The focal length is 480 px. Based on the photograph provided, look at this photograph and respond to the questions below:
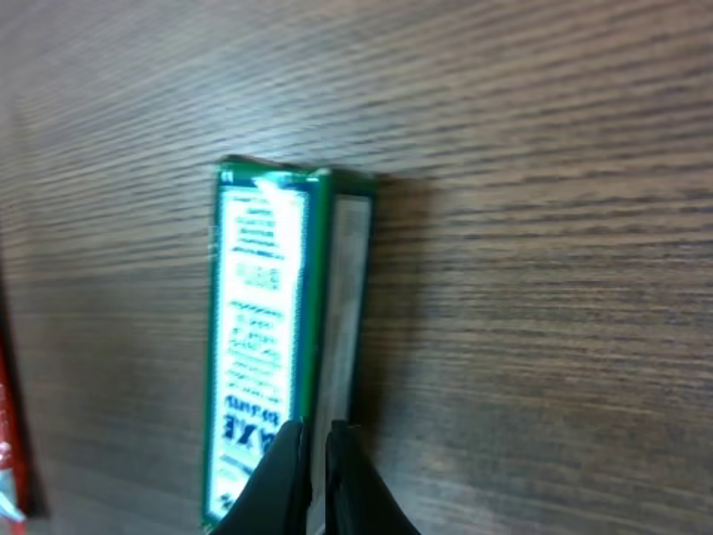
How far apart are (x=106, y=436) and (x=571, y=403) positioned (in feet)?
0.53

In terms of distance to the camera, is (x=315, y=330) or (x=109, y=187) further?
(x=109, y=187)

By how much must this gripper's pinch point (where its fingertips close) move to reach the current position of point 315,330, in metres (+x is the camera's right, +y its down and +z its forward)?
(0.000, -0.022, 0.004)

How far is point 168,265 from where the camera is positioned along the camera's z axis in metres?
0.15

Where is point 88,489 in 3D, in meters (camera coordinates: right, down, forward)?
(-0.109, 0.090, 0.186)

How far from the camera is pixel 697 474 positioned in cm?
9.5

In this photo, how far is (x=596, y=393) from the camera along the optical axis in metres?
0.10

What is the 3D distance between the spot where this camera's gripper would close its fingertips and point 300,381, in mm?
13

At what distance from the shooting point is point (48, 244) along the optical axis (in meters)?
0.19

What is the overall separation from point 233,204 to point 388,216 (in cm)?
3.7

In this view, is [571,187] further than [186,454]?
No

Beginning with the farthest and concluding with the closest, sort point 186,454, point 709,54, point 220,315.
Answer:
1. point 186,454
2. point 220,315
3. point 709,54

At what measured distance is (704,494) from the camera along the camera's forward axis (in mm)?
95

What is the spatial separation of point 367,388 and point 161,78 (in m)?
0.12

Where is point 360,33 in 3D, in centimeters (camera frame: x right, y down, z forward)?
(0.1, -5.7, 11.8)

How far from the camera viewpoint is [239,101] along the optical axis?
0.447ft

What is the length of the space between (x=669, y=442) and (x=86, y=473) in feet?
0.65

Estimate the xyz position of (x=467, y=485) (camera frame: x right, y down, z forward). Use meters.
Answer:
(0.026, 0.051, 0.115)

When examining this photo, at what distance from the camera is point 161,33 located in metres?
0.15

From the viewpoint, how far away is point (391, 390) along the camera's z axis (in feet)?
0.40

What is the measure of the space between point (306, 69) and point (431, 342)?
0.252 feet

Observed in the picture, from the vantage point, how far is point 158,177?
0.504 feet

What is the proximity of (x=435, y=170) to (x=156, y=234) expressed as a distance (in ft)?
0.32

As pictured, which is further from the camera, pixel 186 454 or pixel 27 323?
pixel 27 323

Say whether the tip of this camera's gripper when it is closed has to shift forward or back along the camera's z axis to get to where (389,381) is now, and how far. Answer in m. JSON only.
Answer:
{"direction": "forward", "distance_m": 0.027}

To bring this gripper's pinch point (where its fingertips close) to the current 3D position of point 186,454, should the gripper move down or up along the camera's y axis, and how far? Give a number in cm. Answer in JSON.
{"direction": "down", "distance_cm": 2.8}

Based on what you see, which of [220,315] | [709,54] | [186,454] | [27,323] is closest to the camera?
[709,54]
